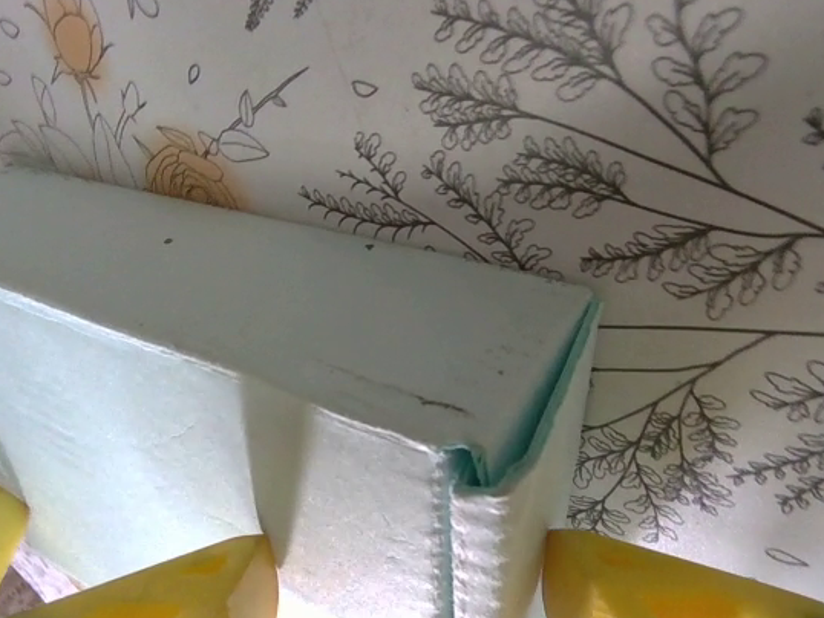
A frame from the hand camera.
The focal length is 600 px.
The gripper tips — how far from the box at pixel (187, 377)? Approx. 1.8 inches
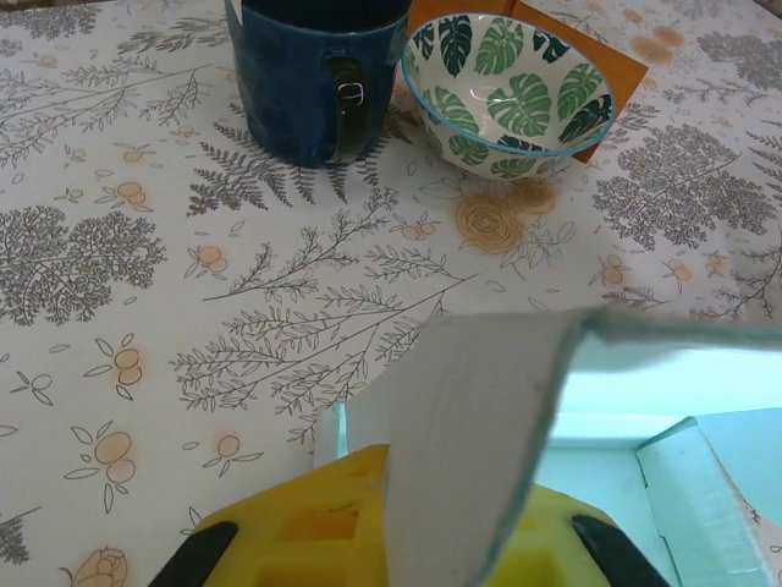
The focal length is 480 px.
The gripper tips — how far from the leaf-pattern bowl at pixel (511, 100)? Approx. 11.2 inches
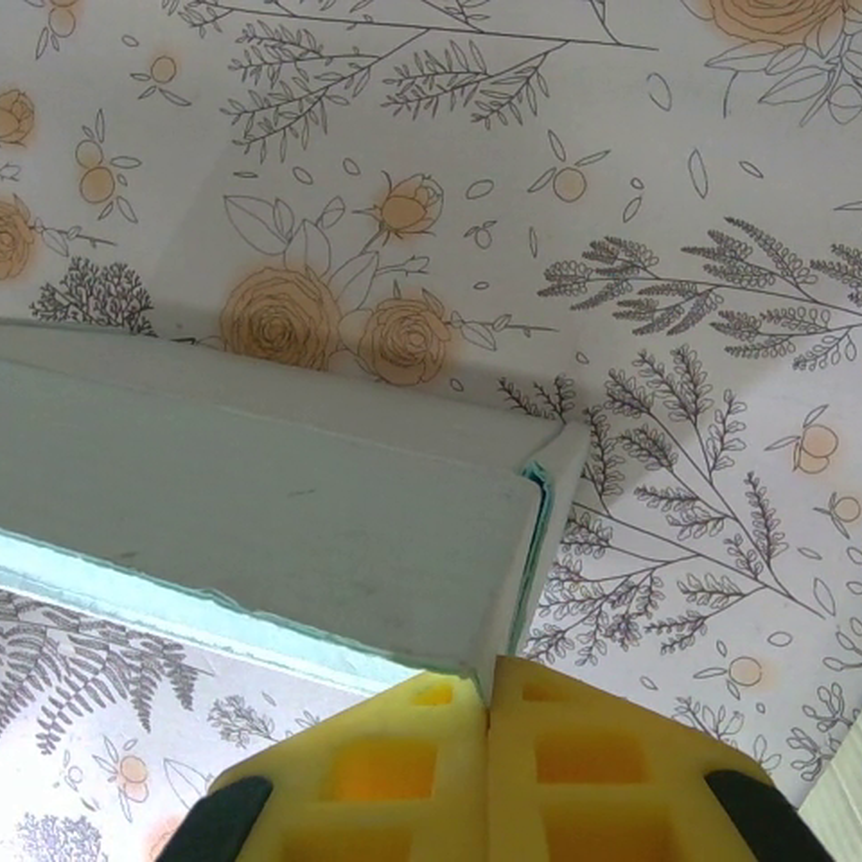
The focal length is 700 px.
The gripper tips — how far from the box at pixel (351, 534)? Approx. 1.1 inches
